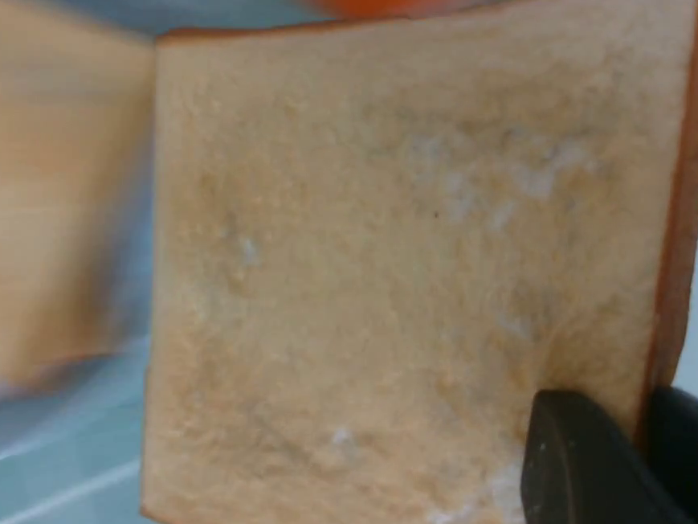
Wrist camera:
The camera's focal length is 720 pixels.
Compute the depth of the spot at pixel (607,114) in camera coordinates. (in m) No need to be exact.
Approx. 0.12 meters.

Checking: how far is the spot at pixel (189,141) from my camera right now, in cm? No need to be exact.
Approx. 15 centimeters.

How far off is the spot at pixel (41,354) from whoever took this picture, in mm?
Approx. 256 millimeters.

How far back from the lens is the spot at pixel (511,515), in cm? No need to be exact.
Approx. 12 centimeters.

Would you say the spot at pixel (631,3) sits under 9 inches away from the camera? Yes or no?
Yes.

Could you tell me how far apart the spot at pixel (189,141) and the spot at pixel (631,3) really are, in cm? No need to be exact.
Approx. 9 centimeters.

